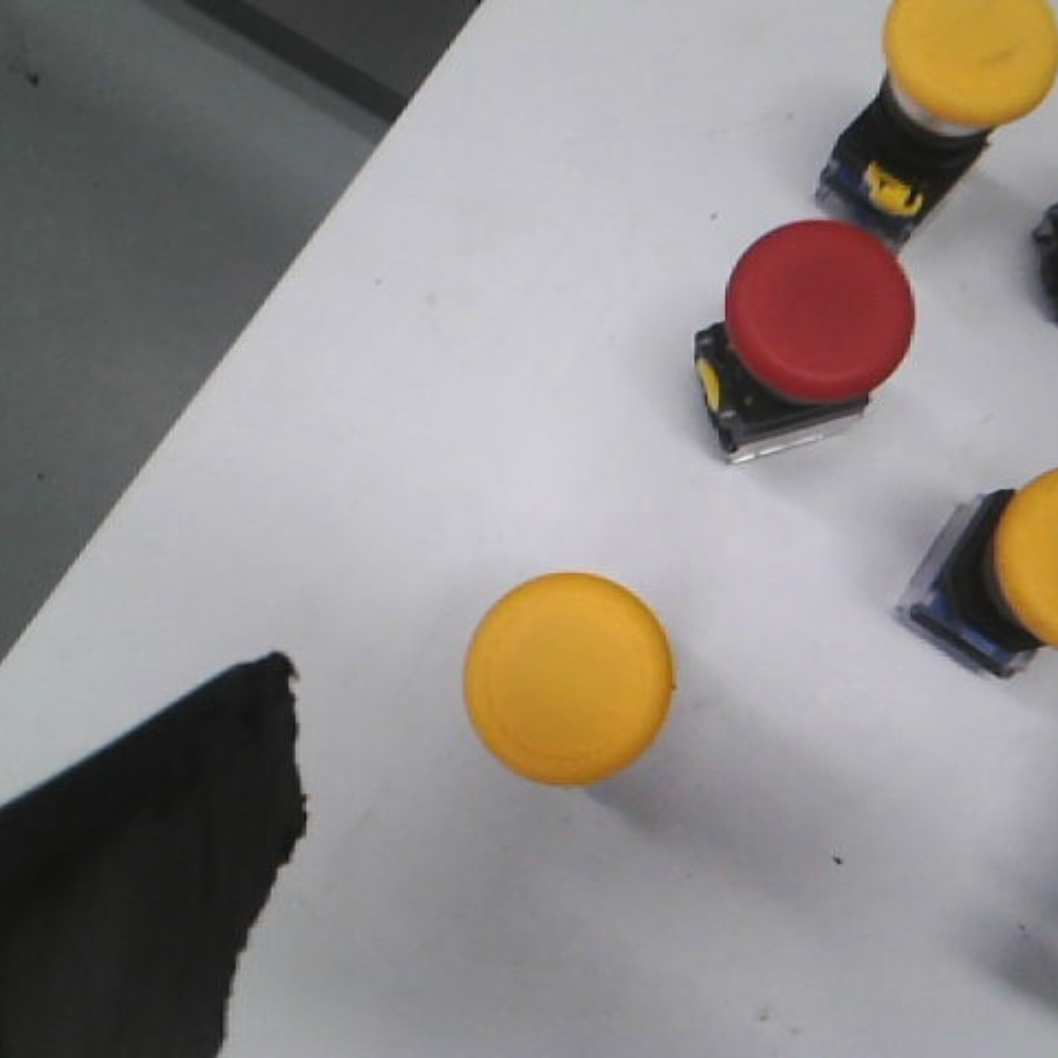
Operator: I need the width of the red button. A rough figure will do. Say it as you would aloud.
Robot: Thirty-seven millimetres
